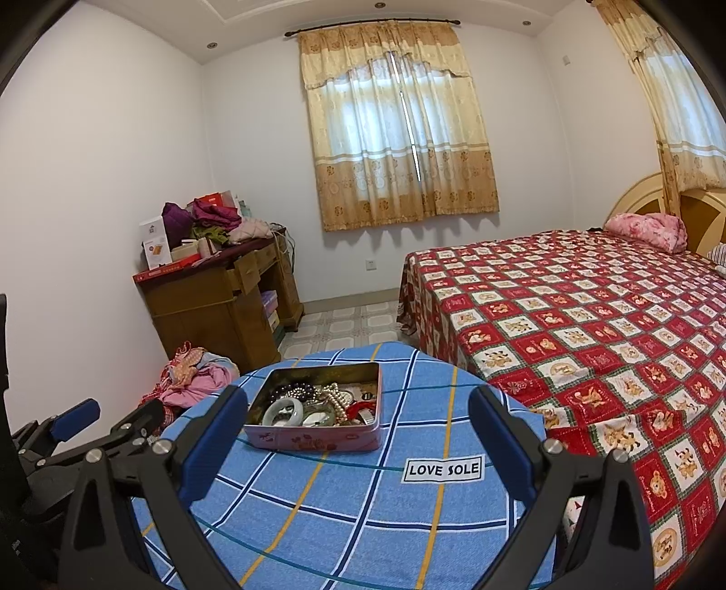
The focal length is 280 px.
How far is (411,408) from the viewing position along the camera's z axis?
39.6 centimetres

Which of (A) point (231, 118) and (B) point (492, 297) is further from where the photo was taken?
(A) point (231, 118)

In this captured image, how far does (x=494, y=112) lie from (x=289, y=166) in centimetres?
187.7

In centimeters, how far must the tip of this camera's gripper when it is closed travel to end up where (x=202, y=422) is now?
7.2

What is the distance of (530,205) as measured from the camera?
80.71 inches

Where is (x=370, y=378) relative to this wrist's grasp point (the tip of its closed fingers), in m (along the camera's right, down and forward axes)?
(0.027, 0.084, 0.350)

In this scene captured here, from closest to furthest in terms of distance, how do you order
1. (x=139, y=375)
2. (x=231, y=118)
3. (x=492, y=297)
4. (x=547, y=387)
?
(x=547, y=387) < (x=492, y=297) < (x=139, y=375) < (x=231, y=118)

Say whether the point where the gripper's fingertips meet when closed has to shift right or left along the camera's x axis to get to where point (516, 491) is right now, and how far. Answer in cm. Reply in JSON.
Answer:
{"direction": "right", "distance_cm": 4.8}

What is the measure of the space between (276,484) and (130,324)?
52.55 inches

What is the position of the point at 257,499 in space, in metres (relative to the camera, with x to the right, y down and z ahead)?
(-0.123, 0.241, 0.278)

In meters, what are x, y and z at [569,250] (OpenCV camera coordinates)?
(1.079, -0.299, 1.069)

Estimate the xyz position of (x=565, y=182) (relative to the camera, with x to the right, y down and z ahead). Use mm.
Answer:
(2036, -1227, 1895)

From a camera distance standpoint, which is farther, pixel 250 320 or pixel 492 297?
pixel 250 320

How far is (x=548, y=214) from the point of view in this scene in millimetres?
2058

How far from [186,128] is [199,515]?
7.995 feet

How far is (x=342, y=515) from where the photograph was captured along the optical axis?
251 mm

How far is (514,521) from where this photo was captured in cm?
18.0

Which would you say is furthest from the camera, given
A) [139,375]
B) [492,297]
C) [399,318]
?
[399,318]

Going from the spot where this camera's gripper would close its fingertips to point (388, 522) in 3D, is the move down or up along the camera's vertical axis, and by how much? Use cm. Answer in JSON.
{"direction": "down", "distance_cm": 19.1}

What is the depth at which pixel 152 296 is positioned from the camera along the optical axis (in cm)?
122.5

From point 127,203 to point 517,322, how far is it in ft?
5.938

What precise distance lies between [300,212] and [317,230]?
21.5 centimetres

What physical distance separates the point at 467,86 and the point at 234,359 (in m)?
2.724

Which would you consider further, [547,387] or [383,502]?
[547,387]

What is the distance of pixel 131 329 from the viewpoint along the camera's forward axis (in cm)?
110.2

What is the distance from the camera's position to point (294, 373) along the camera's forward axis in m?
0.495

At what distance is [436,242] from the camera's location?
228.4 cm
